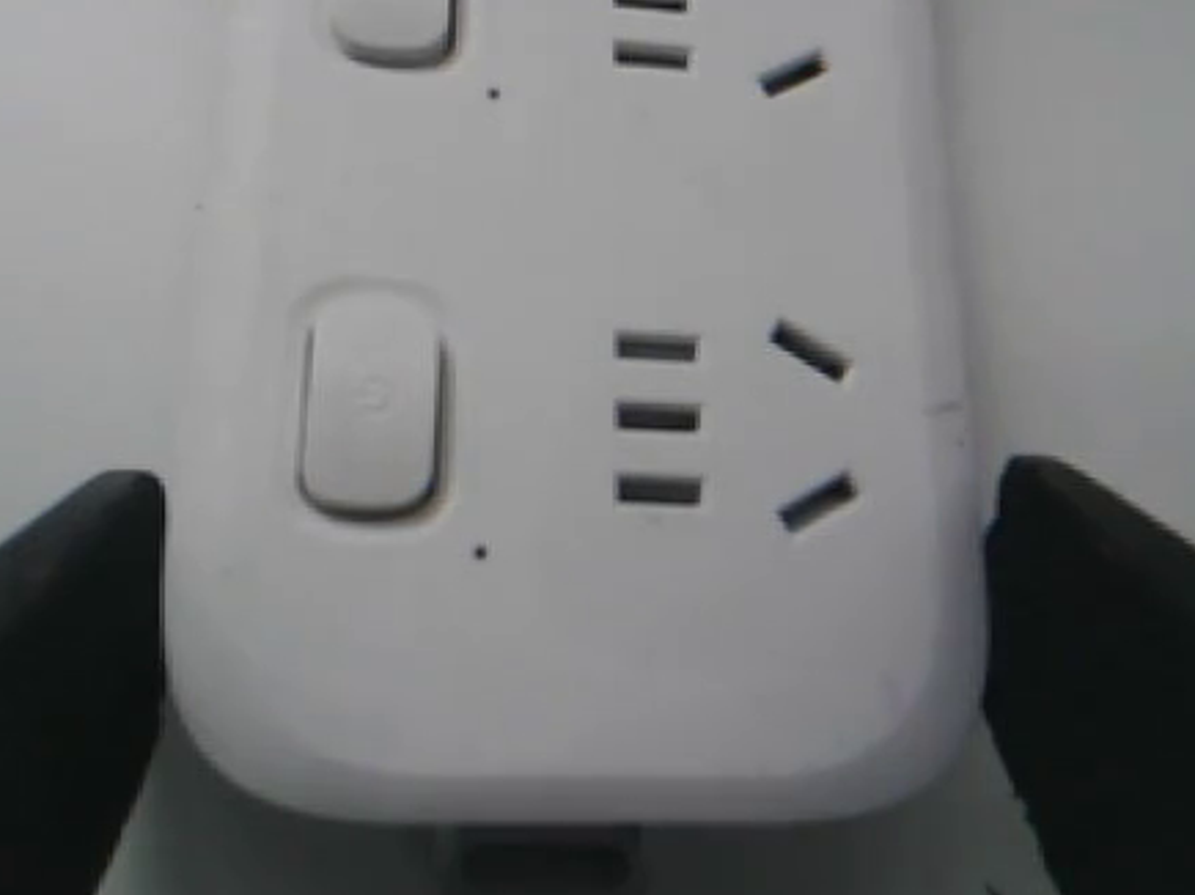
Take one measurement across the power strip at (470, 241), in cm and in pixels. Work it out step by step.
True size ≈ 7.0 cm
Edges: (204, 241), (946, 241)
Apparent size = 946 − 204 = 742 px
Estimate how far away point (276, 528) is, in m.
0.111
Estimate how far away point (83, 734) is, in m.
0.102
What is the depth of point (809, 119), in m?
0.132
